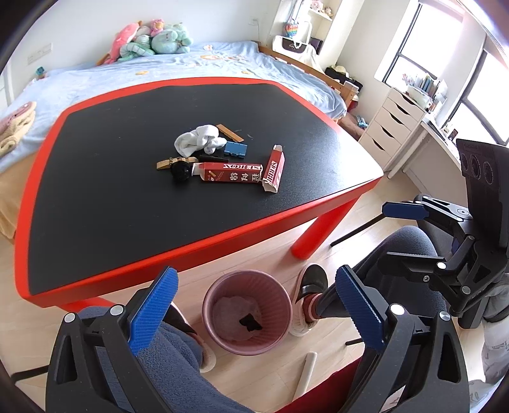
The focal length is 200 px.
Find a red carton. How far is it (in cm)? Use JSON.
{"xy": [212, 171], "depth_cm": 23.5}
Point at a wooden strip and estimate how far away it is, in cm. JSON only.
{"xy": [232, 135], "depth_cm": 30.6}
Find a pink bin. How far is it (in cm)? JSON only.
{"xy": [244, 283], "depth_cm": 51.3}
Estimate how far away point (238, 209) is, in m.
0.229
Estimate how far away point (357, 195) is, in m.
0.359
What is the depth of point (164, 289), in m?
0.091
